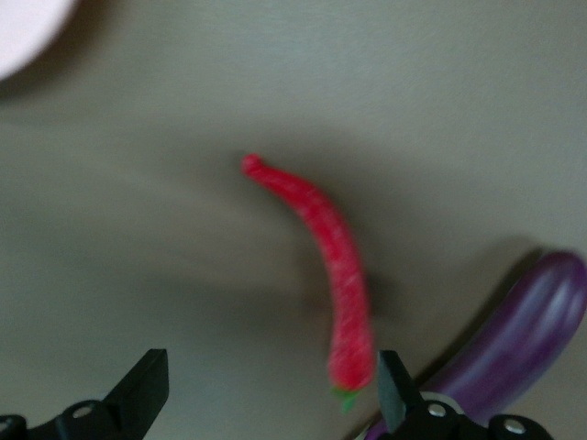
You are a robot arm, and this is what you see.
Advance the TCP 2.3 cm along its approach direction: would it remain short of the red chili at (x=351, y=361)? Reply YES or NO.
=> YES
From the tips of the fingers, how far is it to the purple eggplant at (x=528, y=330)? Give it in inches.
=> 5.5 in away.
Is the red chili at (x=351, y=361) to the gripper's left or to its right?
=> Hmm, right.
